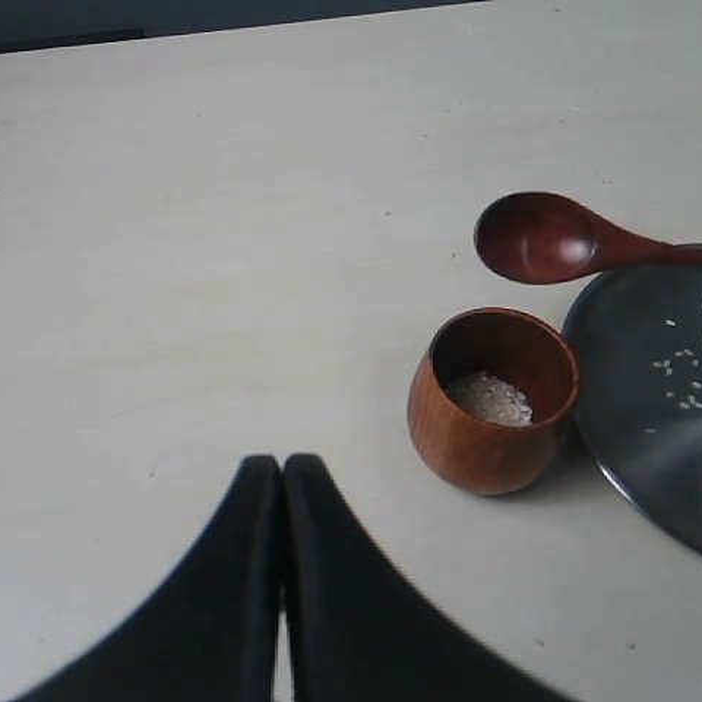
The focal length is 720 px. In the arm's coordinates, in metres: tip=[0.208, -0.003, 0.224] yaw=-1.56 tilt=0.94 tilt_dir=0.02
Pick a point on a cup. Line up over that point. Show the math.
Cup: pixel (473, 438)
Going straight down, the gripper lands at: (280, 691)
Gap right in the picture ~ 0.088 m
Gap up in the picture ~ 0.093 m
Picture right, in the arm's axes = (cos(yaw), sin(yaw)) = (cos(-1.56), sin(-1.56)) = (0.011, -1.000)
Picture up, in the arm's axes = (-sin(yaw), cos(yaw)) = (1.000, 0.011)
Move = gap right * picture right + gap up * picture up = 0.088 * (0.011, -1.000) + 0.093 * (1.000, 0.011) = (0.094, -0.087) m
New position = tip + move = (0.208, -0.003) + (0.094, -0.087) = (0.302, -0.090) m
Length of the move = sqrt(0.094**2 + (-0.087)**2) = 0.128 m
Lined up before the move (within 0.02 m)? 0.128 >= 0.02, so no
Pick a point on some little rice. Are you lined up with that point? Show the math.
Little rice: pixel (492, 397)
Going straight down, the gripper lands at: (280, 691)
Gap right in the picture ~ 0.115 m
Gap up in the picture ~ 0.138 m
Picture right, in the arm's axes = (cos(yaw), sin(yaw)) = (cos(-1.56), sin(-1.56)) = (0.011, -1.000)
Picture up, in the arm's axes = (-sin(yaw), cos(yaw)) = (1.000, 0.011)
Move = gap right * picture right + gap up * picture up = 0.115 * (0.011, -1.000) + 0.138 * (1.000, 0.011) = (0.139, -0.113) m
New position = tip + move = (0.208, -0.003) + (0.139, -0.113) = (0.347, -0.116) m
Length of the move = sqrt(0.139**2 + (-0.113)**2) = 0.179 m
Lined up (within 0.02 m)? 0.179 >= 0.02, so no
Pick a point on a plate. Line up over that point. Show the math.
Plate: pixel (657, 426)
Going straight down, the gripper lands at: (280, 691)
Gap right in the picture ~ 0.205 m
Gap up in the picture ~ 0.128 m
Picture right, in the arm's axes = (cos(yaw), sin(yaw)) = (cos(-1.56), sin(-1.56)) = (0.011, -1.000)
Picture up, in the arm's axes = (-sin(yaw), cos(yaw)) = (1.000, 0.011)
Move = gap right * picture right + gap up * picture up = 0.205 * (0.011, -1.000) + 0.128 * (1.000, 0.011) = (0.130, -0.204) m
New position = tip + move = (0.208, -0.003) + (0.130, -0.204) = (0.338, -0.207) m
Length of the move = sqrt(0.130**2 + (-0.204)**2) = 0.242 m
Lined up before the move (within 0.02 m)? 0.242 >= 0.02, so no
